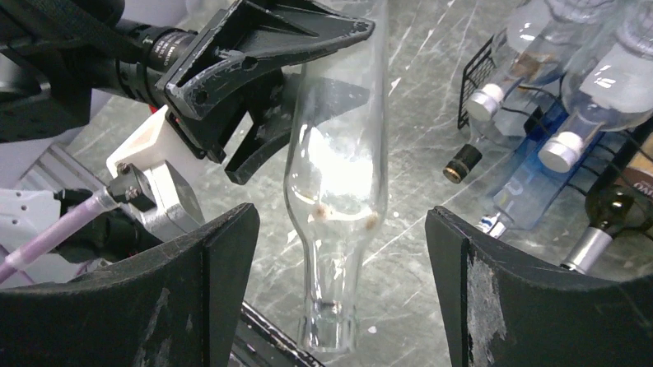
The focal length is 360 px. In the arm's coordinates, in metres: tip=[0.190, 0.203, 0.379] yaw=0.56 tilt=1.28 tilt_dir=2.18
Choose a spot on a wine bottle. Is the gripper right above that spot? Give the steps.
Wine bottle: at (627, 202)
Going straight down, the gripper lands at: (356, 231)
Gap right in the picture ≈ 0.271 m
Gap up in the picture ≈ 0.082 m
Picture right, in the arm's axes = (cos(yaw), sin(yaw)) = (cos(0.56), sin(0.56)) = (0.847, 0.531)
Picture up, in the arm's axes = (-sin(yaw), cos(yaw)) = (-0.531, 0.847)
Move = gap right · picture right + gap up · picture up = 0.271 · (0.847, 0.531) + 0.082 · (-0.531, 0.847) = (0.186, 0.213) m
Goal = tip + move = (0.190, 0.203) + (0.186, 0.213) = (0.376, 0.416) m
Distance to move = √(0.186² + 0.213²) = 0.283 m
Lined up (within 0.02 m)? 0.283 ≥ 0.02, so no
